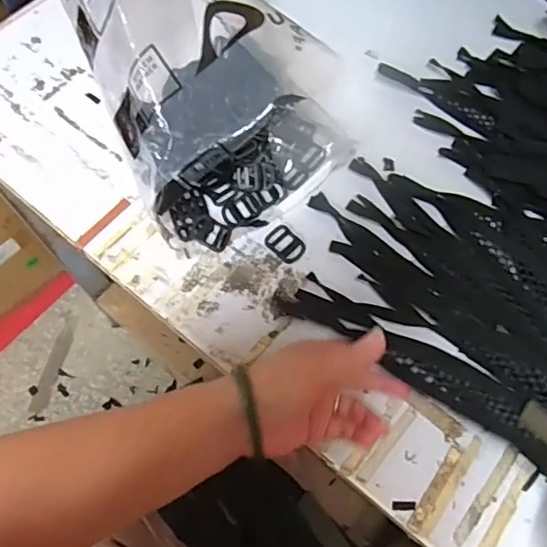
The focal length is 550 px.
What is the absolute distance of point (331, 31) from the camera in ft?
1.99

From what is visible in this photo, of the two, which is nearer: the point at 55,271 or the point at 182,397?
the point at 182,397

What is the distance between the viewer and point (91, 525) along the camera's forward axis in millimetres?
347

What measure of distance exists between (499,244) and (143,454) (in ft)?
1.14

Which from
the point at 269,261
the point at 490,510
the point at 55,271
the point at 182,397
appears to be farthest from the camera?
the point at 55,271

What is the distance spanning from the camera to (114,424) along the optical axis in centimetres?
35.3

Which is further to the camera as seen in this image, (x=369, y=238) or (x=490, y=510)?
(x=369, y=238)

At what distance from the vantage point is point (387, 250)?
507 millimetres

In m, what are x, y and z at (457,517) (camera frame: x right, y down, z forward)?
(0.142, 0.188, 0.431)

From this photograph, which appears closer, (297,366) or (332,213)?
(297,366)

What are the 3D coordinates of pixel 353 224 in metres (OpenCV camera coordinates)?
(0.076, -0.047, 0.518)

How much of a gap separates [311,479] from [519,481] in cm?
17.7

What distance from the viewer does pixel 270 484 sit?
58.0 cm

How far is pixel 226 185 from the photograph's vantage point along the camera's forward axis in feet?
1.74

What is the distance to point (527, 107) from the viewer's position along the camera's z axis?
1.756 ft

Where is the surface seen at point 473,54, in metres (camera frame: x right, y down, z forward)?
(0.221, -0.243, 0.593)

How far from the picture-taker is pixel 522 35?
1.972 feet

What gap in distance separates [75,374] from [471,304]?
0.94m

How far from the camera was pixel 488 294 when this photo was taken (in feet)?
1.59

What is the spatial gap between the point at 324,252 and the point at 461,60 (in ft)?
0.93

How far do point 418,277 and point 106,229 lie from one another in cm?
29.1

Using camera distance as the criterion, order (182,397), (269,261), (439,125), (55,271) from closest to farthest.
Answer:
1. (182,397)
2. (269,261)
3. (439,125)
4. (55,271)

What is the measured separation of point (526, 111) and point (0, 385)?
1.12 m
